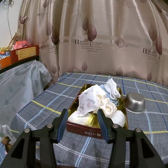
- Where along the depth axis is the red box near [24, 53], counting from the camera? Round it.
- Roughly 57 cm.
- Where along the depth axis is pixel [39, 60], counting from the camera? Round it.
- Roughly 80 cm.
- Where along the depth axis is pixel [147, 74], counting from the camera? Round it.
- Roughly 49 cm.
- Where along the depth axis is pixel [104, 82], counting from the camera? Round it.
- Roughly 51 cm.
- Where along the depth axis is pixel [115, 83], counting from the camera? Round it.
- Roughly 29 cm.
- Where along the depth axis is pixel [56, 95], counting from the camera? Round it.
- Roughly 38 cm.
